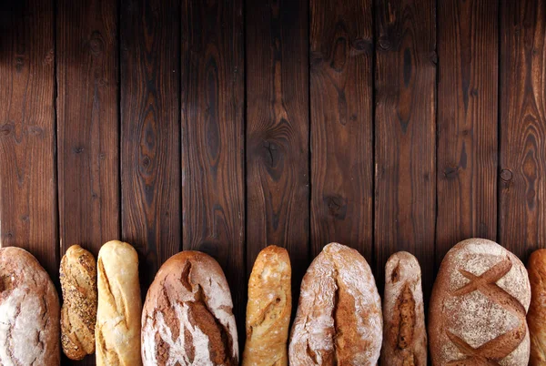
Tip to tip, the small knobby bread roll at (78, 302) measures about 0.185 meters.
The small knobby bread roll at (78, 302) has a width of 0.053 meters.
